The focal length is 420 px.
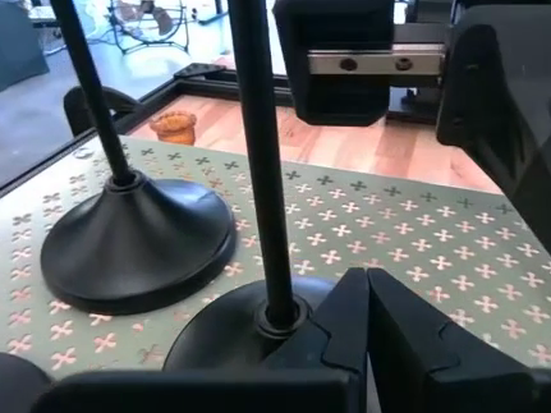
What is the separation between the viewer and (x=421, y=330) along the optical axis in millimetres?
68

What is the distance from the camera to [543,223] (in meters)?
0.113

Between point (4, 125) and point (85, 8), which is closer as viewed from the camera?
point (4, 125)

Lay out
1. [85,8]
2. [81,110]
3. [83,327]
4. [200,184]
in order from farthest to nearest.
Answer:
[85,8]
[81,110]
[200,184]
[83,327]

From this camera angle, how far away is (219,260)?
0.153 metres

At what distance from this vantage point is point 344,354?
6.1 cm

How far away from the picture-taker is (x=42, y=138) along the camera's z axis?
8.648 feet

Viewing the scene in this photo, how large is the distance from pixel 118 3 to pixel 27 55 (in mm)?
987

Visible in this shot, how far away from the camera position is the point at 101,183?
0.207 m

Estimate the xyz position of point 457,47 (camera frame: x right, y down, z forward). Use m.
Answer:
(0.061, -0.053, 0.132)

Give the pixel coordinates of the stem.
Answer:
(253, 150)

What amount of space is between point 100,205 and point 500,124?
0.458 ft

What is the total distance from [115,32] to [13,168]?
2.138 meters

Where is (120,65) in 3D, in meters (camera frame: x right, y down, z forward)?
(-1.249, -1.150, 3.602)

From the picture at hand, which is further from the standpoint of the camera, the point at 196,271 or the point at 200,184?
the point at 200,184

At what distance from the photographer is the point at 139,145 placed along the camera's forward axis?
0.237 metres

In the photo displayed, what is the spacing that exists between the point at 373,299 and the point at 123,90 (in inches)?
135.06

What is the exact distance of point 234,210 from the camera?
184mm
